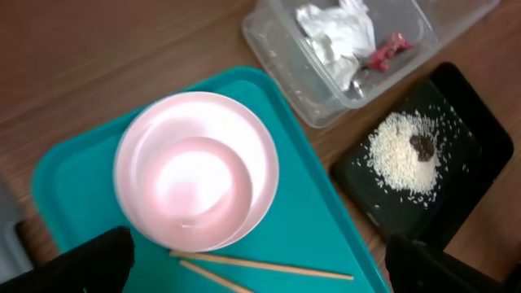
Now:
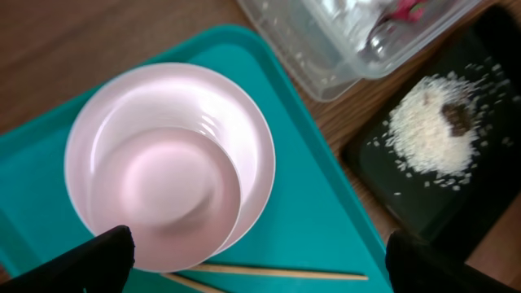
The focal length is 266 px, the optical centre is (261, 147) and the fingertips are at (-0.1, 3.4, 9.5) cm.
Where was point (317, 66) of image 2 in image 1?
[311, 100]
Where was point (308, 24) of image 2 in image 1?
[305, 69]
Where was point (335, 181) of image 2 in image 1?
[326, 193]
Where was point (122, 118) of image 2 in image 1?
[161, 131]
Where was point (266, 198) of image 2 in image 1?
[269, 203]
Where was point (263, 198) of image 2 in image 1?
[267, 202]
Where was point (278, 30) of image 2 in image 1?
[282, 72]
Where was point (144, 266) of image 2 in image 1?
[172, 248]
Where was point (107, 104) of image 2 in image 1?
[150, 120]
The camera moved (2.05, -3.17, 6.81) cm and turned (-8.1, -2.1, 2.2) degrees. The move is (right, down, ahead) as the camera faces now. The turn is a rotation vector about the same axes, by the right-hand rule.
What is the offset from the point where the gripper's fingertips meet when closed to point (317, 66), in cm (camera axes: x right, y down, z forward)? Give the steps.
Same point in image 1: (311, 100)
Lens distortion: small
With the camera's turn undone = (311, 100) rotated by (8.1, 2.1, -2.2) degrees = (321, 57)
Shift in y = 57 - 66 = -9 px, too small to triangulate
Estimated depth ≈ 29.1 cm
Right of the camera = (x - centre x) × depth / focal length = (317 - 261) × 29.1 / 266 = 6.1 cm
Down from the camera = (y - centre y) × depth / focal length = (66 - 147) × 29.1 / 266 = -8.9 cm
From the fingertips = (right, down, depth) - fingertips = (6.1, -8.9, 29.1) - (-0.1, 3.4, 9.5) = (6.2, -12.3, 19.6) cm
Between the fingers? no
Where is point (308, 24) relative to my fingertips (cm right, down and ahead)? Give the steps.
Same point in image 1: (305, 69)
Lens distortion: small
With the camera's turn undone = (305, 69) rotated by (8.1, 2.1, -2.2) degrees = (314, 23)
Shift in x = 314 - 308 = 6 px, too small to triangulate
Estimated depth ≈ 28.8 cm
Right of the camera = (x - centre x) × depth / focal length = (308 - 261) × 28.8 / 266 = 5.1 cm
Down from the camera = (y - centre y) × depth / focal length = (24 - 147) × 28.8 / 266 = -13.3 cm
From the fingertips = (right, down, depth) - fingertips = (5.1, -13.3, 28.8) - (-0.1, 3.4, 9.5) = (5.2, -16.7, 19.3) cm
Between the fingers? no
